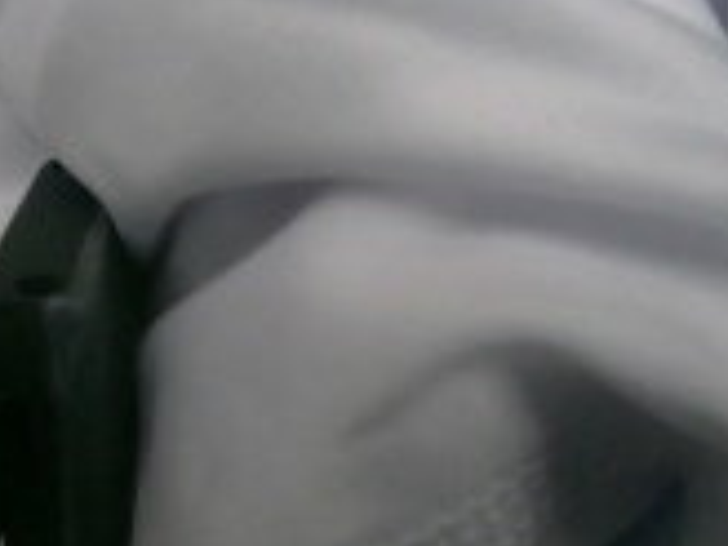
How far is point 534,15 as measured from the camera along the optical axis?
0.228 feet

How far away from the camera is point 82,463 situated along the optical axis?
0.073 metres

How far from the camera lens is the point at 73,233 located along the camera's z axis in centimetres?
7.9

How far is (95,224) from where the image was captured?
8.0cm

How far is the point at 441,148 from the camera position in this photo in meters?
0.068

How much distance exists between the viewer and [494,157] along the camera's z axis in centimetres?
6.7

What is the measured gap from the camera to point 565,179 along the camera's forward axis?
0.067m
